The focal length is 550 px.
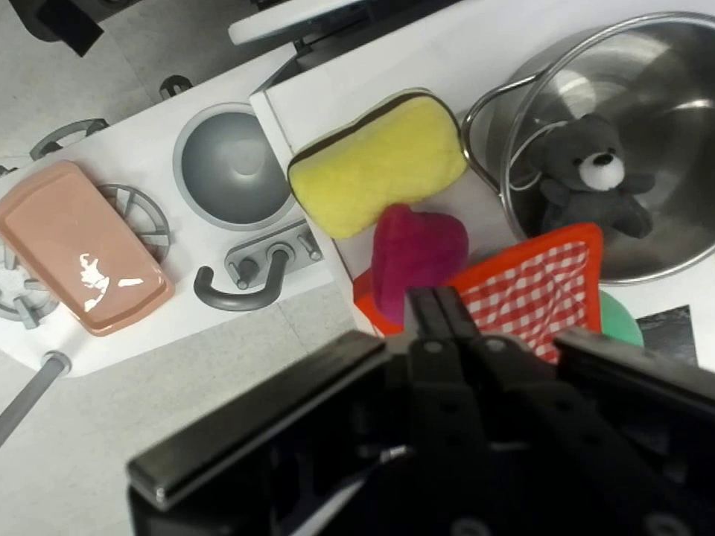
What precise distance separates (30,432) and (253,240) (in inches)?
46.36

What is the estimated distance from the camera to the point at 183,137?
0.685 meters

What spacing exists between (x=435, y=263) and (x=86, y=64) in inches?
43.06

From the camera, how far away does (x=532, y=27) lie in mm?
272

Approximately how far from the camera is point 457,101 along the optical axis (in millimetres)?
287

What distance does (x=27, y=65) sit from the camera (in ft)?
3.575

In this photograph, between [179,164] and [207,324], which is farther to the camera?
[207,324]

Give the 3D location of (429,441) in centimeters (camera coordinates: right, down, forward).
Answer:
(1.1, 2.7, 8.6)

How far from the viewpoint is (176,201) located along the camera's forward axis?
720 millimetres

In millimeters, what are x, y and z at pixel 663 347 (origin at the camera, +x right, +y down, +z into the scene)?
(187, 49, 342)

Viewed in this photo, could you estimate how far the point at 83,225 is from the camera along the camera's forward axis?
0.700m

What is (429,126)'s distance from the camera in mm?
247

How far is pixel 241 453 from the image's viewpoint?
0.087m

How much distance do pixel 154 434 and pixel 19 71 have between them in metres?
0.953

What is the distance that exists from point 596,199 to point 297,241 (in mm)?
499

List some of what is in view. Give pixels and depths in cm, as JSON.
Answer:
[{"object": "pot", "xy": [696, 167], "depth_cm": 27.1}]

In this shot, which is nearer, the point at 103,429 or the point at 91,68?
the point at 91,68
